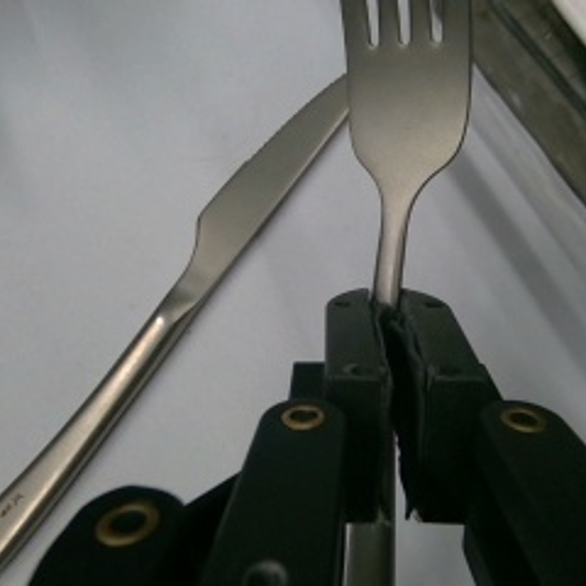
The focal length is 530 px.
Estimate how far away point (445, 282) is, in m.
0.166
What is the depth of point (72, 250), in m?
0.183
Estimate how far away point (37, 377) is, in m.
0.171
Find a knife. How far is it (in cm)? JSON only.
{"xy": [238, 213], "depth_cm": 17.8}
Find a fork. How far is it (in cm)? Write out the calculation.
Position in the image: (406, 74)
Edge pixels: (355, 153), (455, 153)
Size in pixels = 455 - 355 = 100 px
Actual size ≈ 1.7 cm
Depth = focal length × actual size / size in pixels = 530 × 1.7 / 100 = 9.0 cm
